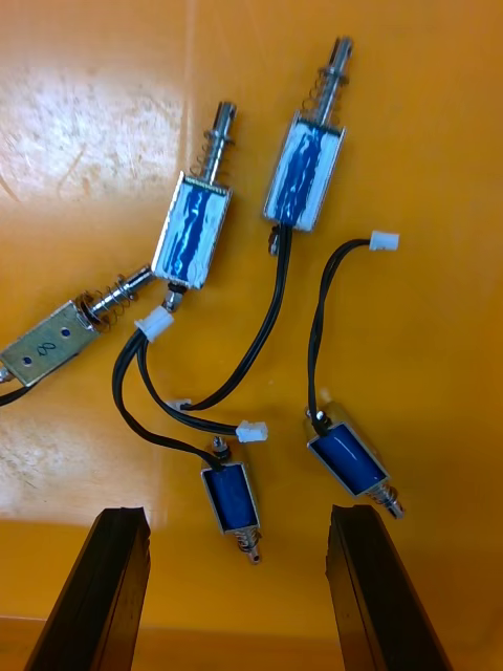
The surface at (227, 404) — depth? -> Approximately 0.147 meters
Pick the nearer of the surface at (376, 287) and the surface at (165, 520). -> The surface at (376, 287)
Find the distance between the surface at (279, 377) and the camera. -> Approximately 0.144 meters
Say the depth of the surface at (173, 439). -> Approximately 0.149 meters
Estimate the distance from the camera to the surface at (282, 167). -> Approximately 0.115 meters
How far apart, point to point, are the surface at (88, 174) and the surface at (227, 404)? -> Approximately 0.088 meters
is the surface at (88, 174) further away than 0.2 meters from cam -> No
